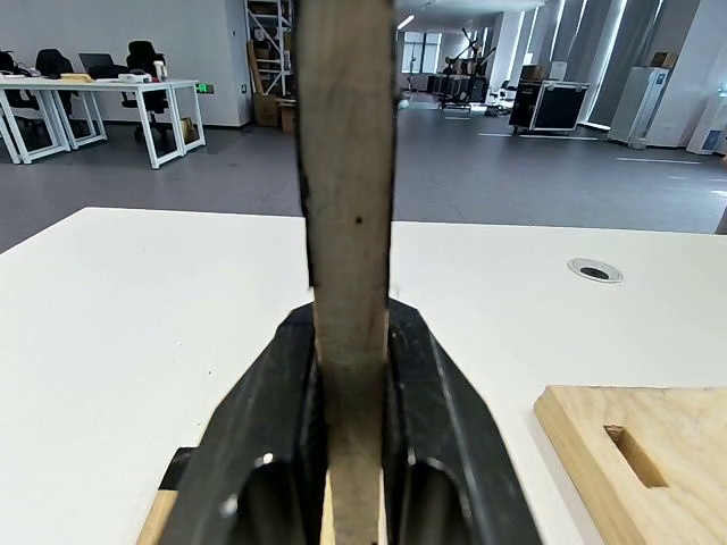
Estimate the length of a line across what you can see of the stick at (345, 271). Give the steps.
Actual size ~ 1.3 cm
Edges: (309, 272), (387, 271)
Apparent size = sqrt((387 - 309)**2 + (272 - 271)**2) = 78 px
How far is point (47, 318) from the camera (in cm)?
30.1
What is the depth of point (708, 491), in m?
0.170
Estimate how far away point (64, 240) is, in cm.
42.3
